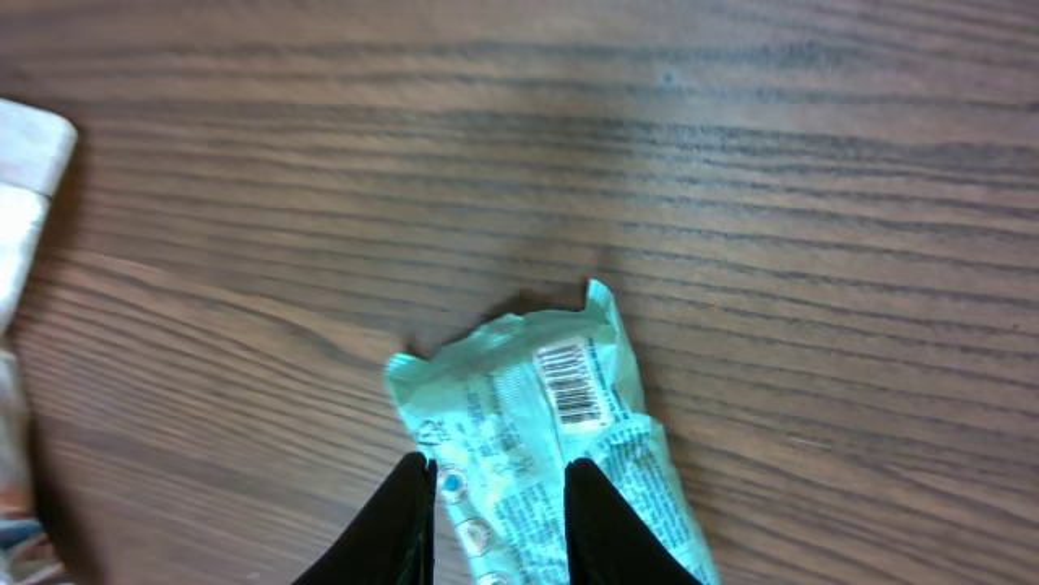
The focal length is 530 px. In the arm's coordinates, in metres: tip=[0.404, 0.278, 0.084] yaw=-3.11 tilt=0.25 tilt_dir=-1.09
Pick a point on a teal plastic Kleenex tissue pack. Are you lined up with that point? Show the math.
Teal plastic Kleenex tissue pack: pixel (521, 403)
Going straight down, the gripper lands at: (540, 359)
Offset right in the image ~ -0.005 m
Offset up in the image ~ -0.015 m
Image right, in the arm's axes = (cos(yaw), sin(yaw)) = (cos(-3.11), sin(-3.11)) = (-1.000, -0.032)
Image up, in the arm's axes = (-sin(yaw), cos(yaw)) = (0.032, -1.000)
Move = offset right * image right + offset up * image up = -0.005 * (-1.000, -0.032) + (-0.015) * (0.032, -1.000) = (0.005, 0.015) m
New position = tip + move = (0.404, 0.278) + (0.005, 0.015) = (0.409, 0.293) m
Distance to move = sqrt(0.005**2 + 0.015**2) = 0.016 m
Lined up (within 0.02 m)? 0.016 < 0.02, so yes
